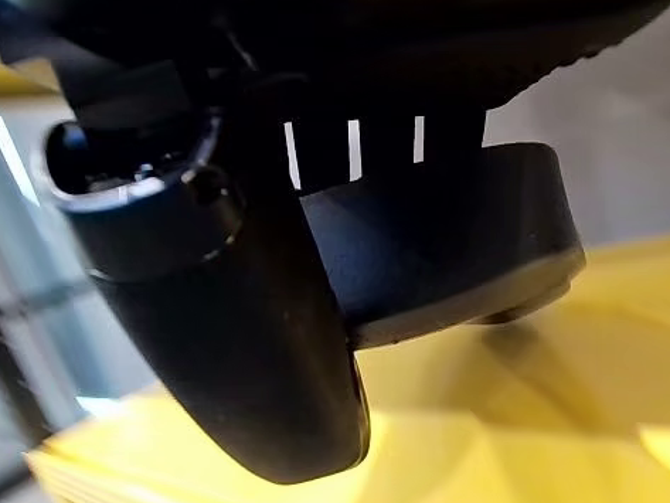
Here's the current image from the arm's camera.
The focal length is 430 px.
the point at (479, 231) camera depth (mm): 86
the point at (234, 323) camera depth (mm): 65
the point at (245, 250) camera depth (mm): 63
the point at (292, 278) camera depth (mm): 69
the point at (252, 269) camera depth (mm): 64
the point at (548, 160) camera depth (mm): 97
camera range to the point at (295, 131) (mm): 118
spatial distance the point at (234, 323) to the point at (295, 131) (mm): 68
